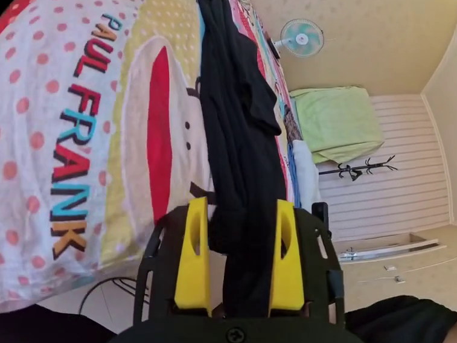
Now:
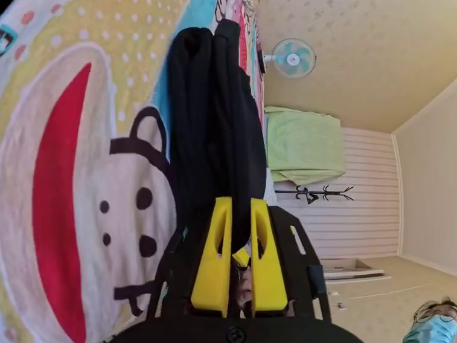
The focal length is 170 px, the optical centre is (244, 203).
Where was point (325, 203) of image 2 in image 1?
[369, 178]
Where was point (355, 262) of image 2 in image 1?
[409, 237]
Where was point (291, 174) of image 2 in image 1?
[330, 153]
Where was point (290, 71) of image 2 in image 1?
[303, 51]
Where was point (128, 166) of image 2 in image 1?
[192, 108]
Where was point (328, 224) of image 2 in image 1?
[376, 199]
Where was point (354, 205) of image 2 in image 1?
[398, 175]
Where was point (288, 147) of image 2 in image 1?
[321, 127]
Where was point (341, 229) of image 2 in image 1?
[390, 202]
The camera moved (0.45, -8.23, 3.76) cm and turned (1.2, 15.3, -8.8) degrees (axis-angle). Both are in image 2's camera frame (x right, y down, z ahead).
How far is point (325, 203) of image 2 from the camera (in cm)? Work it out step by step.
In image 1: (369, 178)
Lens distortion: too large to triangulate
Depth: about 226.4 cm
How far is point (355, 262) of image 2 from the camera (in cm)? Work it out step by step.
In image 1: (409, 237)
Lens distortion: too large to triangulate
Depth: about 214.7 cm
